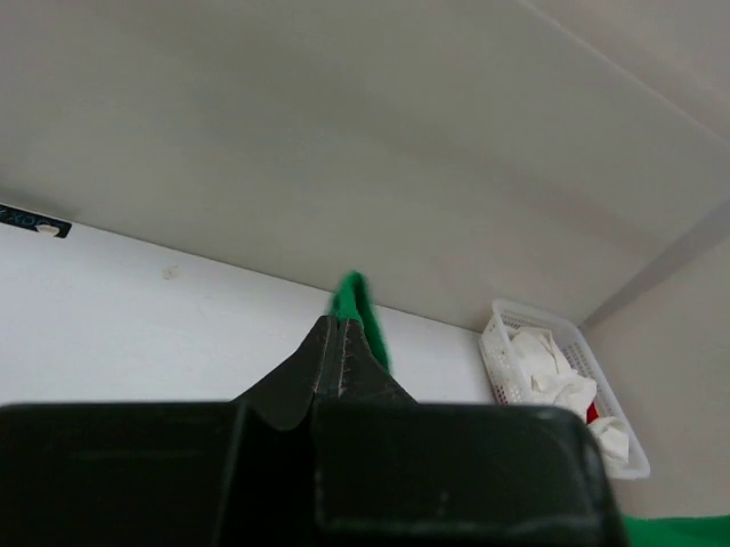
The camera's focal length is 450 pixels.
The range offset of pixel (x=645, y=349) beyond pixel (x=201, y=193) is 19 centimetres.
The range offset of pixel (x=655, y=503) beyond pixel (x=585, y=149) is 11 centimetres.
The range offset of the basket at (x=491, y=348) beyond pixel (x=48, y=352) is 37 centimetres.
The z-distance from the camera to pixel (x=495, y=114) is 62 centimetres.
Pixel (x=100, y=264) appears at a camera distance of 65 centimetres.
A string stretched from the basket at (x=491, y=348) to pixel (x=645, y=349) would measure 29 centimetres.
